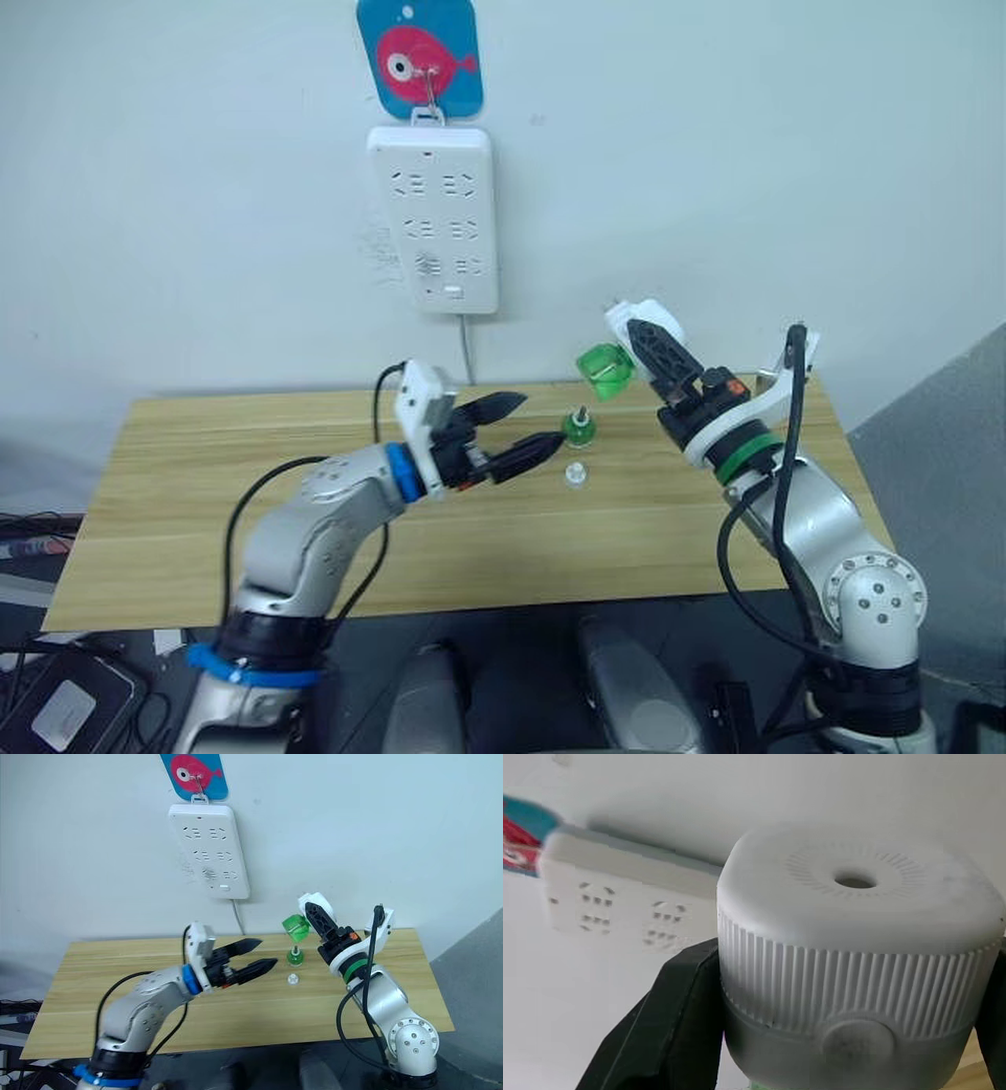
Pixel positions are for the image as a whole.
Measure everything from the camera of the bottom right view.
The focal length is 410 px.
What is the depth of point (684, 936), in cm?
25.6
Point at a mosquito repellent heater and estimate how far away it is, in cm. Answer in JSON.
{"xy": [855, 957], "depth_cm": 6.7}
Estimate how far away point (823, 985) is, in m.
0.070
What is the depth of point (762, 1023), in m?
0.076
